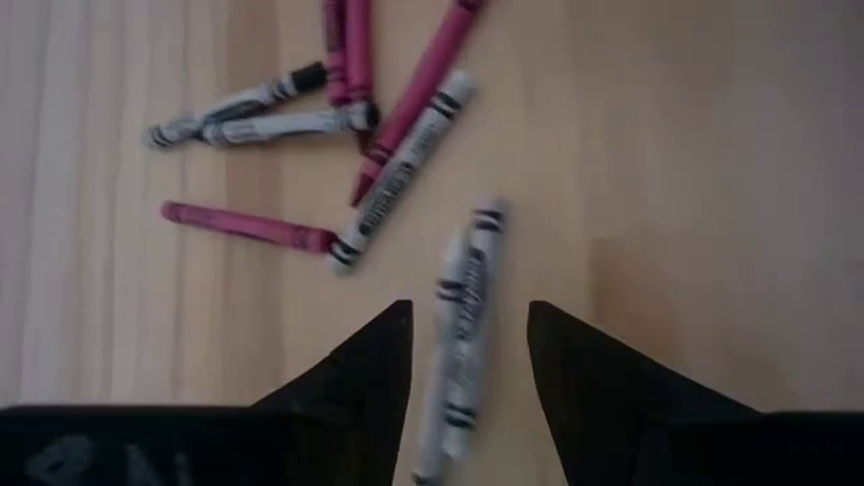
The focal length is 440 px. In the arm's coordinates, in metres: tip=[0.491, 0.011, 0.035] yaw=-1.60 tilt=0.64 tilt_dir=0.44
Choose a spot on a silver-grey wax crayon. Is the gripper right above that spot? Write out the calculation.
Silver-grey wax crayon: pixel (459, 324)
Going straight down, the gripper lands at: (498, 326)
Gap right in the picture ≈ -0.011 m
Gap up in the picture ≈ 0.000 m
Picture right, in the arm's axes = (cos(yaw), sin(yaw)) = (cos(-1.60), sin(-1.60)) = (-0.029, -1.000)
Picture up, in the arm's axes = (-sin(yaw), cos(yaw)) = (1.000, -0.029)
Move = gap right * picture right + gap up * picture up = -0.011 * (-0.029, -1.000) + 0.000 * (1.000, -0.029) = (0.000, 0.011) m
Target = tip + move = (0.491, 0.011) + (0.000, 0.011) = (0.491, 0.022) m
Distance to move = sqrt(0.000^2 + 0.011^2) = 0.011 m
Lined up (within 0.02 m)? 0.011 < 0.02, so yes
